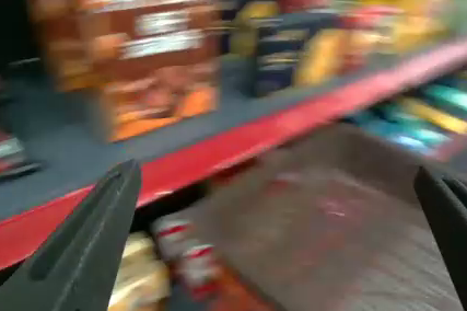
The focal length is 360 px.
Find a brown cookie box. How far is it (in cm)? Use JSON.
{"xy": [151, 39], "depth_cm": 39.8}
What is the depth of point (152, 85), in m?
0.431
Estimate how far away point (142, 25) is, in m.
0.383
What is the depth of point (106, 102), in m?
0.407
